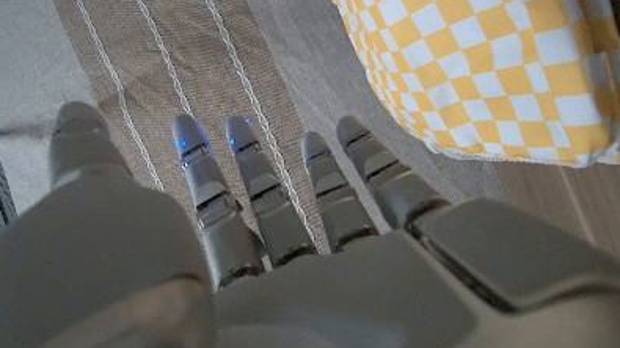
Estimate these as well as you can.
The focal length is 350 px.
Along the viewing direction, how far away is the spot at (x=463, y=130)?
32.1 cm
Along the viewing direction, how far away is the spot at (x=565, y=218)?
39.7 cm
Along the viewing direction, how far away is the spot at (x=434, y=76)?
30.3 cm
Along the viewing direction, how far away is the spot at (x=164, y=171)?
57.4 cm
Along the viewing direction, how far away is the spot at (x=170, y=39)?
56.7 cm
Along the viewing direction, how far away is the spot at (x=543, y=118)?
25.9 cm
